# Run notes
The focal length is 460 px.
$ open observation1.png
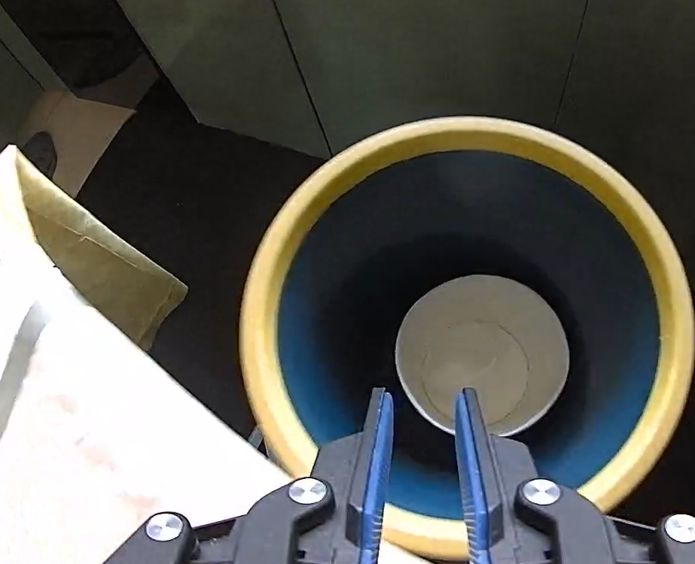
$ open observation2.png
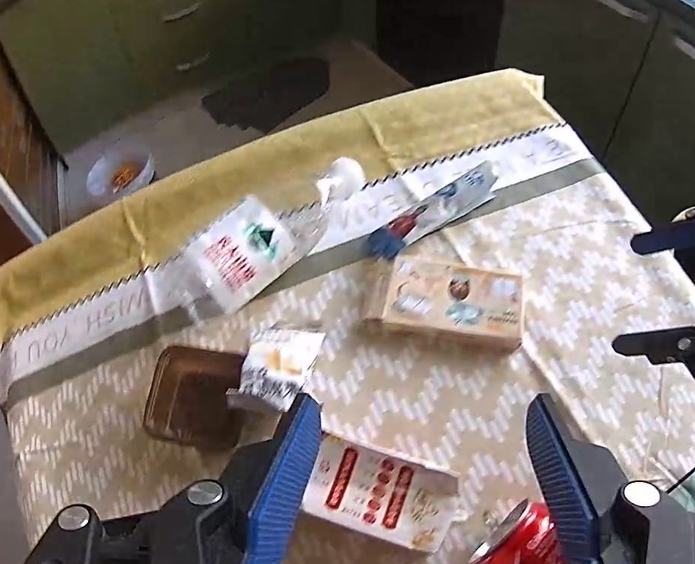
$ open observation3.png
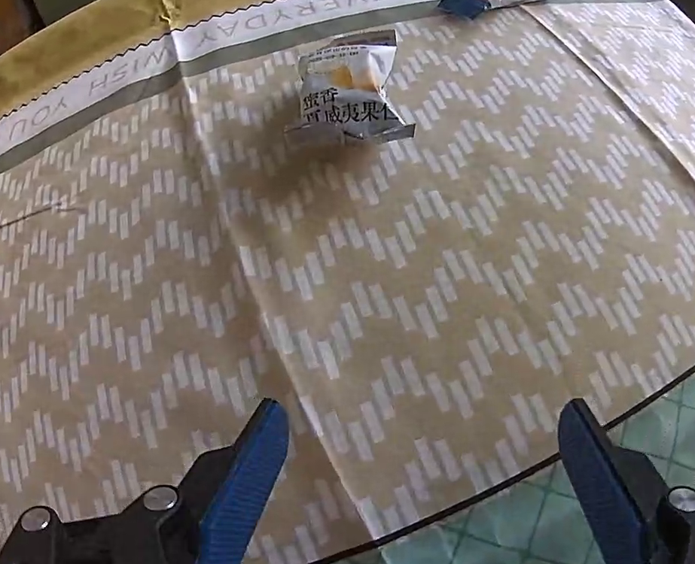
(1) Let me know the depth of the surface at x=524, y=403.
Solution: approximately 0.166 metres
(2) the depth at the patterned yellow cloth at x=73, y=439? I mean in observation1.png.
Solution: approximately 0.185 metres
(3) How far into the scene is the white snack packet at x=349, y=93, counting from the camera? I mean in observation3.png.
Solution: approximately 0.199 metres
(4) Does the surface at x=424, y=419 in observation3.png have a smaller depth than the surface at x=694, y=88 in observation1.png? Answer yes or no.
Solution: yes
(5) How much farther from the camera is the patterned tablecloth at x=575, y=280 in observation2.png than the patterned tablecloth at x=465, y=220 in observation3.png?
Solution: 0.138 metres
